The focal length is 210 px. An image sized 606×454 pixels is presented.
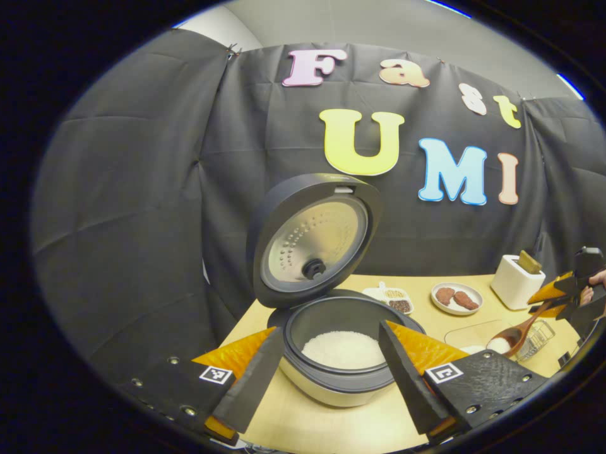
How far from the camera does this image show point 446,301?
53.0 cm

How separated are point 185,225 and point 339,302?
27.13 inches

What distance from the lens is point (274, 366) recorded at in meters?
0.106

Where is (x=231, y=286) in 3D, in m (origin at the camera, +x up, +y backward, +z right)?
(-0.344, -0.963, -0.378)

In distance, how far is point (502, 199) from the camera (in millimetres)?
642

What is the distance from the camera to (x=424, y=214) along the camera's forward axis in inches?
29.75

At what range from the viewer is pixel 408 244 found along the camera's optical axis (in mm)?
800

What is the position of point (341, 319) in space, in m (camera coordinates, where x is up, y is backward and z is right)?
(-0.237, -0.404, 0.081)

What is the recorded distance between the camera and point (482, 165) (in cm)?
63.1

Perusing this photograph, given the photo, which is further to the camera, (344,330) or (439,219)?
(439,219)

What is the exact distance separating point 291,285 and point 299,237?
120mm

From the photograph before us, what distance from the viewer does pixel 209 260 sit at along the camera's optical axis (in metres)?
0.917

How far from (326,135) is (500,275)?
0.993 meters

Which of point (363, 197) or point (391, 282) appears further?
point (391, 282)

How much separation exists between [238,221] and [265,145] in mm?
394

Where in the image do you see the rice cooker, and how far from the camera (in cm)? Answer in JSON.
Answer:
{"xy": [336, 353], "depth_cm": 33.6}

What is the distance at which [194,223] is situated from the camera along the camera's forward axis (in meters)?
0.776

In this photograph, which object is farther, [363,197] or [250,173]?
[250,173]

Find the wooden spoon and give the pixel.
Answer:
[513,337]
